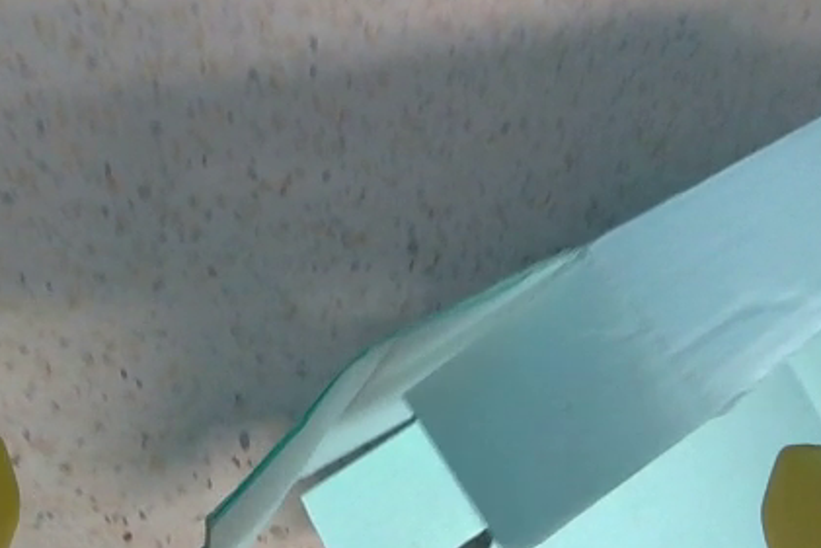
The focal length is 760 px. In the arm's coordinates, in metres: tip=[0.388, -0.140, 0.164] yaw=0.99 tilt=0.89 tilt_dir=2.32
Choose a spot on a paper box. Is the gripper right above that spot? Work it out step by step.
Paper box: at (597, 414)
Going straight down, the gripper lands at: (244, 492)
Gap right in the image ≈ 0.053 m
Gap up in the image ≈ 0.013 m
Image right, in the arm's axes = (cos(yaw), sin(yaw)) = (cos(0.99), sin(0.99)) = (0.549, 0.836)
Image up, in the arm's axes = (-sin(yaw), cos(yaw)) = (-0.836, 0.549)
Move = gap right * image right + gap up * image up = 0.053 * (0.549, 0.836) + 0.013 * (-0.836, 0.549) = (0.018, 0.051) m
Goal = tip + move = (0.388, -0.140) + (0.018, 0.051) = (0.406, -0.089) m
Distance to move = sqrt(0.018^2 + 0.051^2) = 0.054 m
Lined up (within 0.02 m)? 0.054 >= 0.02, so no
